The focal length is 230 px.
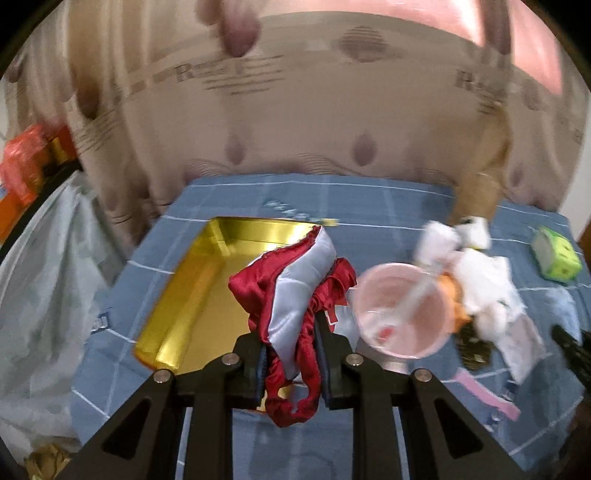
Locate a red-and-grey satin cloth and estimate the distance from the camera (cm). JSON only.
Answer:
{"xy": [292, 299], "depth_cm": 9.9}

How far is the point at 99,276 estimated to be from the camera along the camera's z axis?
0.510 metres

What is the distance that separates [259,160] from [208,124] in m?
0.147

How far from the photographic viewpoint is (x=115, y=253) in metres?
0.603

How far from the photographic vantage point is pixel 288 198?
0.426 metres

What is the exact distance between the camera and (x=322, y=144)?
0.430 meters

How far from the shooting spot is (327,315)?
0.112 meters

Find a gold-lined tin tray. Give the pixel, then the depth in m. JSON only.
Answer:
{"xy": [207, 281], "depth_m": 0.309}

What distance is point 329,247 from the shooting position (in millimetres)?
120

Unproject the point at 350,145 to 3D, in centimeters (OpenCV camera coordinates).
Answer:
(12.3, -22.8, 42.3)

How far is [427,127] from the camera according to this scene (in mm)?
348

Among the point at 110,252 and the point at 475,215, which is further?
the point at 110,252

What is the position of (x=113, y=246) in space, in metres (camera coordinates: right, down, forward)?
(-0.600, -0.026, 0.595)

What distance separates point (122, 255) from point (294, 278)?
2.652 ft

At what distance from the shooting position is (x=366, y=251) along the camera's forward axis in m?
0.322

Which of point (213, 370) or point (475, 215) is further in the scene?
point (475, 215)

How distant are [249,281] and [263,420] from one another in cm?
17.0

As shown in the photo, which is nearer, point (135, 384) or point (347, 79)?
point (135, 384)

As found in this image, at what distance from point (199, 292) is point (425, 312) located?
0.920 feet
